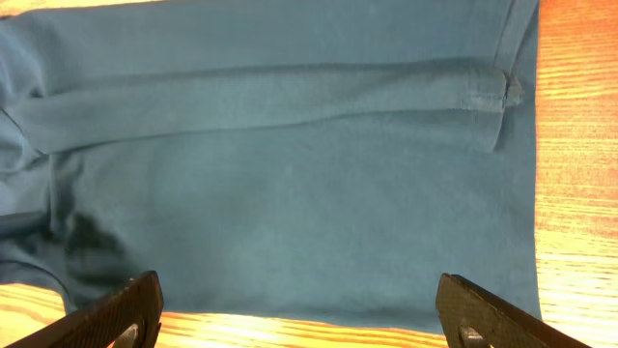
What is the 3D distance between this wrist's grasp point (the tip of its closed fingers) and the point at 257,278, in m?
0.243

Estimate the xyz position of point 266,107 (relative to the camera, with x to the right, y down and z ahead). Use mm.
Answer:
(-36, -59, 284)

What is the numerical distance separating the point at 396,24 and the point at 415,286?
0.222 meters

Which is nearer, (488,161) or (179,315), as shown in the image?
(488,161)

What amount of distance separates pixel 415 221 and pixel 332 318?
5.03 inches

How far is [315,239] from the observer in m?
0.296

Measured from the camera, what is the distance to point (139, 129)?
1.066 ft

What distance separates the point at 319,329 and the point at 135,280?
0.271m

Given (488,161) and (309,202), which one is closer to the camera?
(488,161)

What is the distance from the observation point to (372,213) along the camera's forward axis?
27.7 cm

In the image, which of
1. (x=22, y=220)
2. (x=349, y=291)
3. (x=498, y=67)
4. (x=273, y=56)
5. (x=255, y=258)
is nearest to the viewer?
(x=498, y=67)

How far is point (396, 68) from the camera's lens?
250mm

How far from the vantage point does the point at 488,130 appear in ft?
0.739

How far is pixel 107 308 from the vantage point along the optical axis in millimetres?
69

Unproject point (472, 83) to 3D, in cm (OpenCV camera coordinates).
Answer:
(11.4, -6.1, 21.3)

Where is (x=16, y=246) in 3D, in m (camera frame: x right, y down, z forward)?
(-0.370, 0.093, 0.397)

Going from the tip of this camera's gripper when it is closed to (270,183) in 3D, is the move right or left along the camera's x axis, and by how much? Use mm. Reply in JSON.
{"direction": "left", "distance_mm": 33}

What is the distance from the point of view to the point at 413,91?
0.238 meters

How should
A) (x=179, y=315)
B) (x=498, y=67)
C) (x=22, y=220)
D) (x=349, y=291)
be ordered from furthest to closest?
(x=22, y=220) → (x=179, y=315) → (x=349, y=291) → (x=498, y=67)

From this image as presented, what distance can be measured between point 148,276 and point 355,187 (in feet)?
0.688

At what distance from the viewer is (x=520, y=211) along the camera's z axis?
9.68 inches

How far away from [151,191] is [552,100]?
0.371 meters

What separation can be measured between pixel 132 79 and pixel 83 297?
280 millimetres

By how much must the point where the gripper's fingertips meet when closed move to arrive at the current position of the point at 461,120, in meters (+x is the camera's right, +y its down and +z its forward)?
(0.116, -0.074, 0.138)

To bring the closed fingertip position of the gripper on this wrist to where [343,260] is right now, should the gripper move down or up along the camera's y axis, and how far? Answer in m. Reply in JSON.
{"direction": "down", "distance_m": 0.047}

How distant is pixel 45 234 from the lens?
0.390 m

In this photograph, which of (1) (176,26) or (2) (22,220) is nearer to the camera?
(1) (176,26)
